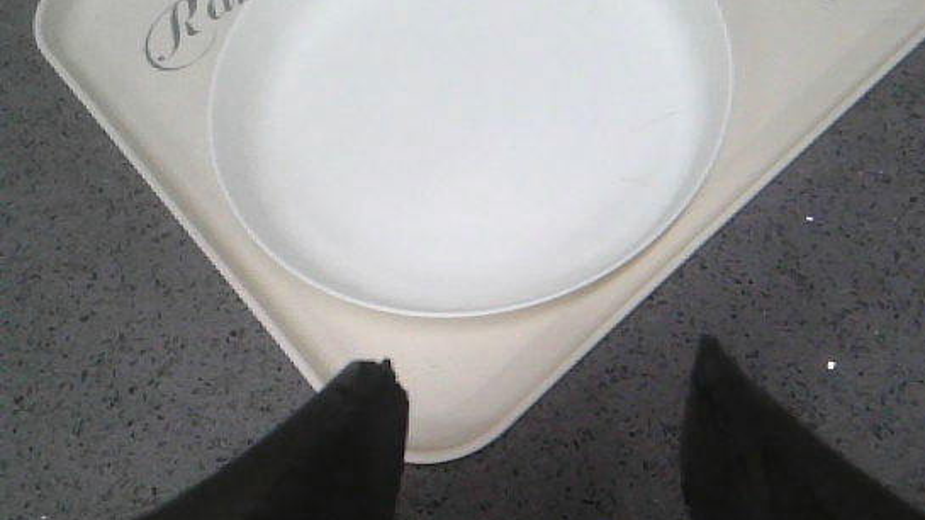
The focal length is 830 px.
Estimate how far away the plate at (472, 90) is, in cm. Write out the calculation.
Actual size ≈ 18.3 cm
Opposite edges: (211, 98), (730, 98)
Size in the image = 730 - 211 = 519 px
Depth = focal length * actual size / size in the image = 830 * 18.3 / 519 = 29.3 cm
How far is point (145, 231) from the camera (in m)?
0.30
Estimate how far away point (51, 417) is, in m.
0.27
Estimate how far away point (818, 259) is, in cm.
27.4
